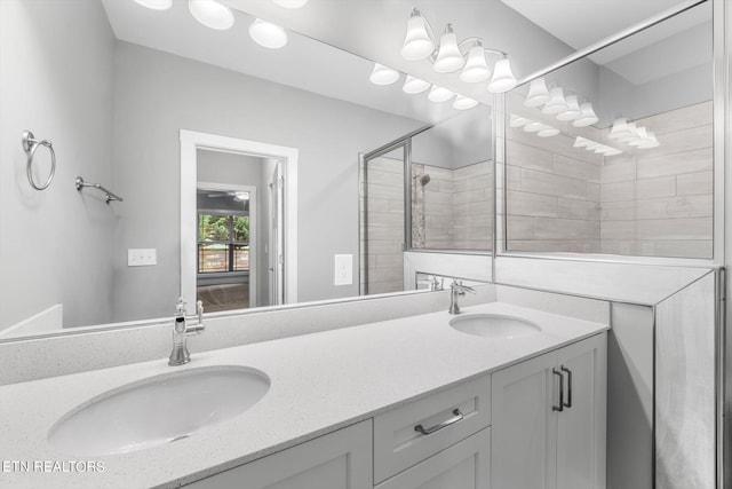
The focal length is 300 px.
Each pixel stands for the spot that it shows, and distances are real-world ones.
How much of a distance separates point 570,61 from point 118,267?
6.95ft

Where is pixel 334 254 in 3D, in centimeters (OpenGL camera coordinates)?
(-14, -4, -133)

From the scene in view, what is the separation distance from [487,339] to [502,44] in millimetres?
1884

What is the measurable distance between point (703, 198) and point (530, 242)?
76 cm

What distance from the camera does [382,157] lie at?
4.79 ft

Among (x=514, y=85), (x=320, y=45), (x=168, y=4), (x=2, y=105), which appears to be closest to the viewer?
(x=2, y=105)

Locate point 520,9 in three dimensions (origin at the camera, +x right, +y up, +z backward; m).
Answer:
(1.03, 1.55, -2.02)

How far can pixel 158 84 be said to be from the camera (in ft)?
3.23

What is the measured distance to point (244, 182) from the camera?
1113 millimetres

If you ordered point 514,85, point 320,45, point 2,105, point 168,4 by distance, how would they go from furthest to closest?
point 514,85 > point 320,45 > point 168,4 > point 2,105

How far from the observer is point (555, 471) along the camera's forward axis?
43.5 inches

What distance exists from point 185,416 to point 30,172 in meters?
0.76

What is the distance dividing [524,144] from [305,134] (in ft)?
4.82

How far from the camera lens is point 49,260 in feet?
2.69

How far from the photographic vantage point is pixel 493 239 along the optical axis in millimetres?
1810

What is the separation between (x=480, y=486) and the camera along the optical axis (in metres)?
0.87

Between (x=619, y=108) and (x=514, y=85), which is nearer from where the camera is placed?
(x=514, y=85)

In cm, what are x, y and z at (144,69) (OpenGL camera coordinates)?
(-70, 55, -96)

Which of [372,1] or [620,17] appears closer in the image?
[372,1]

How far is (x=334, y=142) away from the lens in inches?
52.0

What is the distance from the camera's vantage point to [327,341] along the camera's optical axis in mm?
1123

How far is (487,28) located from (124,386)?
2.46 meters

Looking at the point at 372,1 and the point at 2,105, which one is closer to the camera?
the point at 2,105
